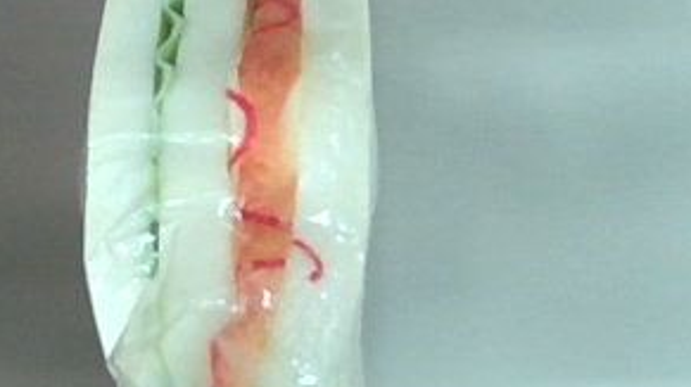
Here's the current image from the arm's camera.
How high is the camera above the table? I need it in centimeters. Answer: 27.0 cm
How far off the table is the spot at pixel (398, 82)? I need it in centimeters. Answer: 0.0 cm
